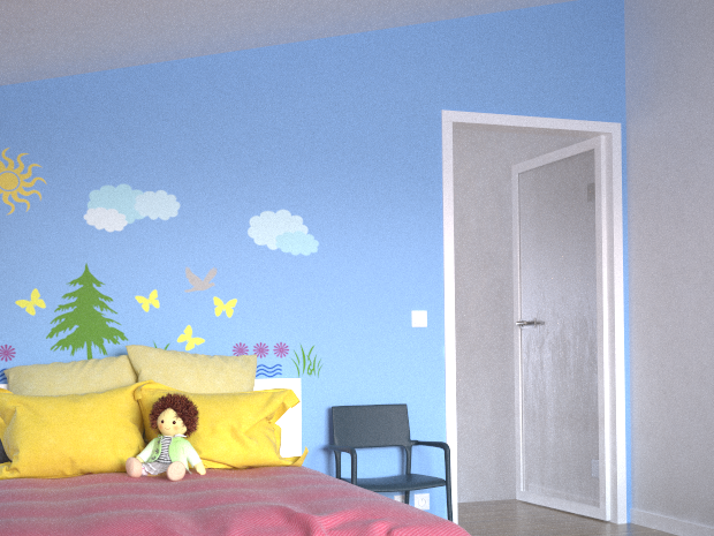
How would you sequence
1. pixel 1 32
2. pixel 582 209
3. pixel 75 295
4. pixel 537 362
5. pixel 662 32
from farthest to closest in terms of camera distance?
pixel 537 362 → pixel 582 209 → pixel 662 32 → pixel 75 295 → pixel 1 32

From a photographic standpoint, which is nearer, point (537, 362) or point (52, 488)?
point (52, 488)

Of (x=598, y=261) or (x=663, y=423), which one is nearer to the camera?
(x=663, y=423)

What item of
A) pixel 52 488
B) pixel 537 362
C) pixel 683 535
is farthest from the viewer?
pixel 537 362

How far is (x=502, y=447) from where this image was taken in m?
6.79

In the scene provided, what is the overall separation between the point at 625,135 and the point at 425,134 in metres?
1.16

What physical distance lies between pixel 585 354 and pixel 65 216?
9.30 feet

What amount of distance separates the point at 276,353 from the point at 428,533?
214 cm

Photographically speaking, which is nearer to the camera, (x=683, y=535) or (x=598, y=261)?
(x=683, y=535)

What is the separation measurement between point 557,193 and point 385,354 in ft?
5.34

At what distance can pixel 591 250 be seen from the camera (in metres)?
5.57

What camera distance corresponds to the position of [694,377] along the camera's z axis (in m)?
4.85

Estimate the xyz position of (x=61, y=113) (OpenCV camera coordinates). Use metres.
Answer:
(-1.30, -0.67, 4.59)

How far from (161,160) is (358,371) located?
134cm

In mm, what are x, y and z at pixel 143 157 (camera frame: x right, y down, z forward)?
(-963, -495, 4686)

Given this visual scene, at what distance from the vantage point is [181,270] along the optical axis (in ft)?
15.4

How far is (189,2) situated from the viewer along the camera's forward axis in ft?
13.1

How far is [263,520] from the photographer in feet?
9.12

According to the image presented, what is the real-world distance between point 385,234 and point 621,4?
1858 mm

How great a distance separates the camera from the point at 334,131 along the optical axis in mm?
4980

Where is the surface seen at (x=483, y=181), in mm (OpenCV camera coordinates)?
(884, -600, 7187)

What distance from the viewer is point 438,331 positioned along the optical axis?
5060 mm

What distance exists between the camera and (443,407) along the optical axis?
16.5 ft
